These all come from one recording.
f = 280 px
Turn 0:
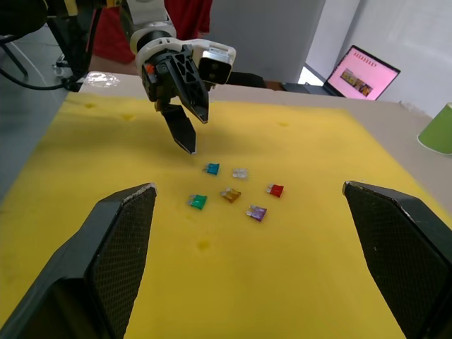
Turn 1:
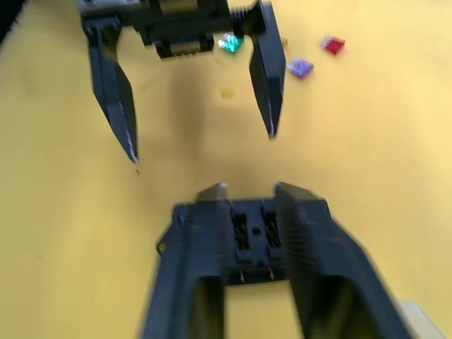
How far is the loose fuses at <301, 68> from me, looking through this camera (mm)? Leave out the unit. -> 238
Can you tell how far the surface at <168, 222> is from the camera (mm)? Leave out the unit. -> 176
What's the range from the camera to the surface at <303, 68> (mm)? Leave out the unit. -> 238
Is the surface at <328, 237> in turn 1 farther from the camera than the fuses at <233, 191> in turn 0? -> Nope
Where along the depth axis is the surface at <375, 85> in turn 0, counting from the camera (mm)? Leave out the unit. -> 1082
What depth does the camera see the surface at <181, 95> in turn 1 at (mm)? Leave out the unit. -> 219
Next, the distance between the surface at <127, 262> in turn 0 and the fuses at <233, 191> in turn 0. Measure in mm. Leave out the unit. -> 245
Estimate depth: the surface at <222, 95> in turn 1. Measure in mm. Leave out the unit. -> 222
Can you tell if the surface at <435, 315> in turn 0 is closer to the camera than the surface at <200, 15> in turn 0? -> Yep
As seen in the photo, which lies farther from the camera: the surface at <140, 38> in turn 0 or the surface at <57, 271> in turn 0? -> surface at <140, 38> in turn 0
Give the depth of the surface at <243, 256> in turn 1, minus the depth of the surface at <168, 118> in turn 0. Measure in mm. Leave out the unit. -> -204
